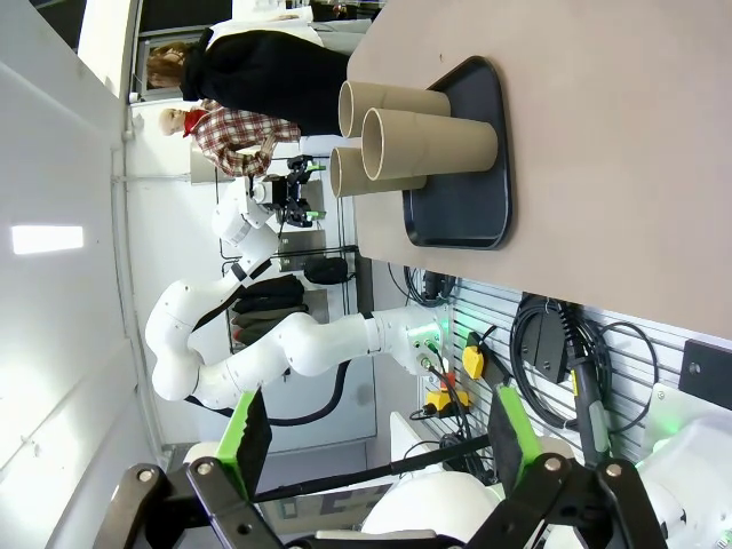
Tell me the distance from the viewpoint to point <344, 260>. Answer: I'd say 14 feet.
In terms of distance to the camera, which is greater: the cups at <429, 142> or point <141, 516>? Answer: The cups at <429, 142>.
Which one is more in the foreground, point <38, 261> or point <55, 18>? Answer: The nearer one is point <38, 261>.
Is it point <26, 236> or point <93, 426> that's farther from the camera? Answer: Looks like point <93, 426>.
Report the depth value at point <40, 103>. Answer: That's 6 feet.
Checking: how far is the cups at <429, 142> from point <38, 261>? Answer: About 9 feet apart.
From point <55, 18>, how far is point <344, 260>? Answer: About 14 feet, straight-line.
